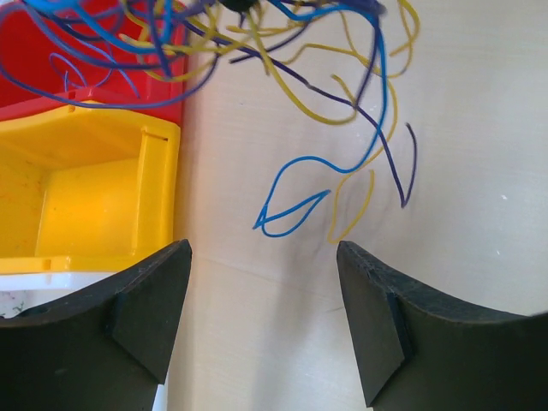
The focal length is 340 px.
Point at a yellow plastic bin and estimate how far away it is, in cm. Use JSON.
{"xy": [88, 175], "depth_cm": 32.3}
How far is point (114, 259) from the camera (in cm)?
22.5
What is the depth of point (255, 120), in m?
0.29
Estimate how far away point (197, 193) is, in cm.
28.6
